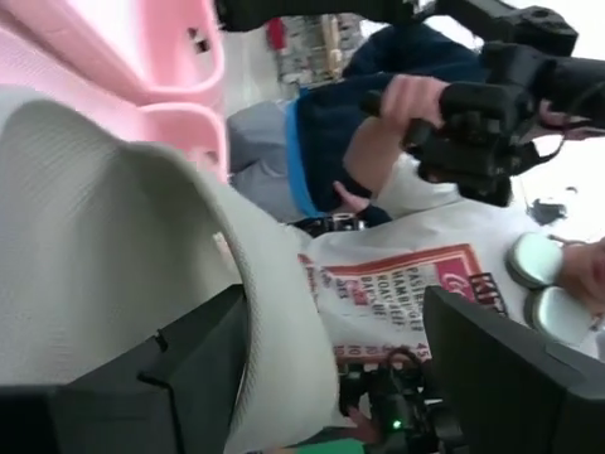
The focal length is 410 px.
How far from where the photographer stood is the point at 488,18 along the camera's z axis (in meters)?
0.529

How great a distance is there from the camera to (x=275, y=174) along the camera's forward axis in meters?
1.253

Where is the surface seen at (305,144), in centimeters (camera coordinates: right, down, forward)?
(0.9, -24.8, 123.3)

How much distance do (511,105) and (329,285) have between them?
1.569ft

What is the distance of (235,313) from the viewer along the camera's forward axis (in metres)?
0.088

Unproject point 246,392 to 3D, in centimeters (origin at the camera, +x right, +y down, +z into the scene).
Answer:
(-1.3, 3.9, 9.5)

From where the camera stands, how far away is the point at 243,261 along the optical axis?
0.329 feet

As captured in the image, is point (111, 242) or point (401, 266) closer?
point (111, 242)

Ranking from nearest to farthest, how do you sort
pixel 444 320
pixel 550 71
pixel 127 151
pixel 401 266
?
pixel 444 320 < pixel 127 151 < pixel 550 71 < pixel 401 266

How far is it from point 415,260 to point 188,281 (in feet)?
2.256

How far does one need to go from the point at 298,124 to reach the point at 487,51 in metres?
0.809

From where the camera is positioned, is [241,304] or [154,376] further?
[241,304]

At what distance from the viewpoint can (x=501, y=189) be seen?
0.481 meters

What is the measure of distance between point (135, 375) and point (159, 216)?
3.26 inches

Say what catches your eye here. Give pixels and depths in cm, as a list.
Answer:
- person [398, 189]: 79.5 cm

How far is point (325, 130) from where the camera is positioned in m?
1.200

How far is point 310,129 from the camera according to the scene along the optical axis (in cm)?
122.5

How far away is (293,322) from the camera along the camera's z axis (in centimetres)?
11.8
